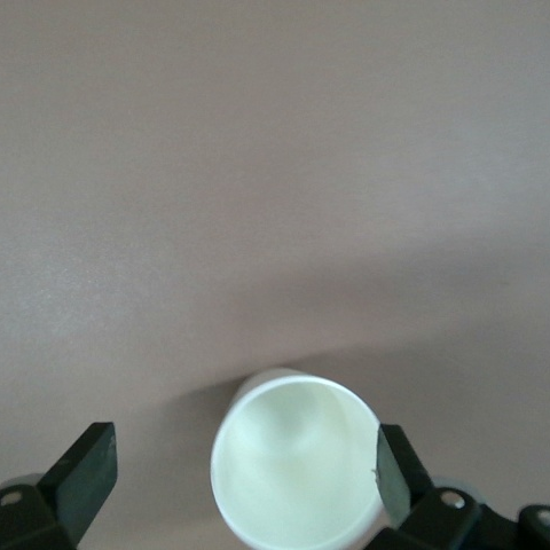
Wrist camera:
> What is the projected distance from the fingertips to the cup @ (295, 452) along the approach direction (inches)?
3.9
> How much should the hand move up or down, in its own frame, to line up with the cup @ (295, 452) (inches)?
down by 2.0
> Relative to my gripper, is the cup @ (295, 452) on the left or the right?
right
